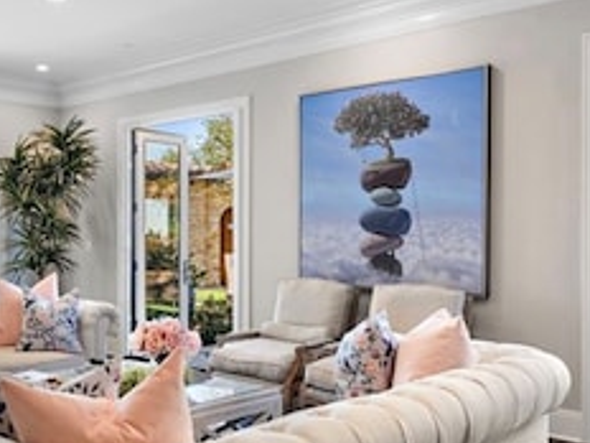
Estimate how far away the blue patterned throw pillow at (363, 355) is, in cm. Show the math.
Edge pixels: (370, 314), (370, 394)
Physical span ~ 33.8 cm
Apparent span = 394 - 314 = 80 px
Focal length ~ 750 px
Distance = focal length * physical span / apparent span = 750 * 33.8 / 80 = 316.9 cm
